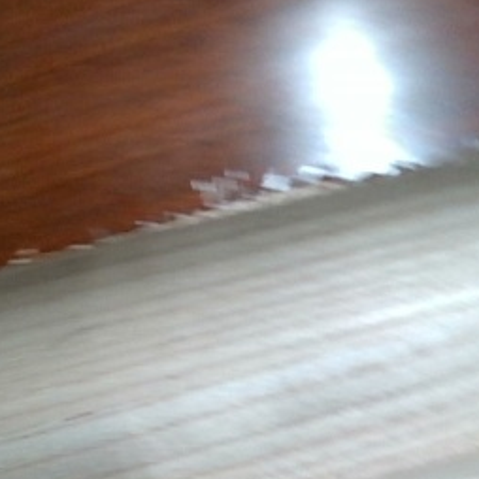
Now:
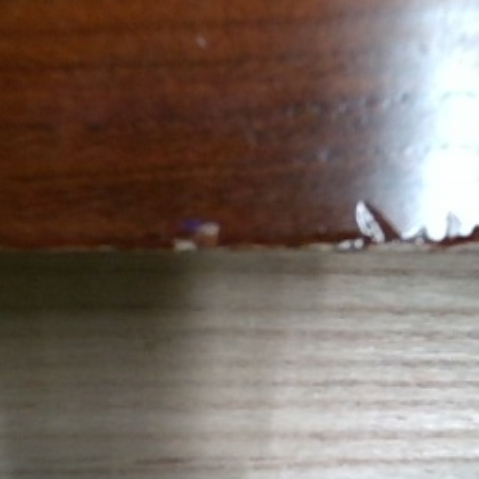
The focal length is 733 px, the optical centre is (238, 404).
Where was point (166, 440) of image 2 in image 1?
[78, 401]
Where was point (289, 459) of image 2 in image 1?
[156, 395]
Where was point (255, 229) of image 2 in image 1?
[47, 244]
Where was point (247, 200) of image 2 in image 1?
[41, 233]
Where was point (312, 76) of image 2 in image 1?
[55, 173]
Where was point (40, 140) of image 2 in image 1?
out of view
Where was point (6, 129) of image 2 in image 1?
out of view
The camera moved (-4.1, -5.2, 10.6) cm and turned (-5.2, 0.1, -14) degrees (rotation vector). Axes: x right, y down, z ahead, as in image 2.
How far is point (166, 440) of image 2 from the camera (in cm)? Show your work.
In image 1: (78, 401)
Lens distortion: small
With the camera's turn undone = (78, 401) rotated by (5.2, -0.1, 14) degrees = (89, 296)
Parallax in y = 296 - 440 = -144 px
Pixels from centre = 296 - 404 = -108 px
Depth = (focal length · move down - pixels from centre · move ahead) / parallax = (733 · (-5.2) - (-108) · 10.6) / (-144) = (-3811.6 - (-1144.8)) / (-144) = -2666.8 / (-144) = 18.5 cm
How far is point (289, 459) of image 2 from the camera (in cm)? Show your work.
In image 1: (156, 395)
Lens distortion: small
With the camera's turn undone = (156, 395) rotated by (5.2, -0.1, 14) degrees = (167, 309)
Parallax in y = 309 - 459 = -150 px
Pixels from centre = 309 - 404 = -95 px
Depth = (focal length · move down - pixels from centre · move ahead) / parallax = (733 · (-5.2) - (-95) · 10.6) / (-150) = (-3811.6 - (-1007)) / (-150) = -2804.6 / (-150) = 18.7 cm
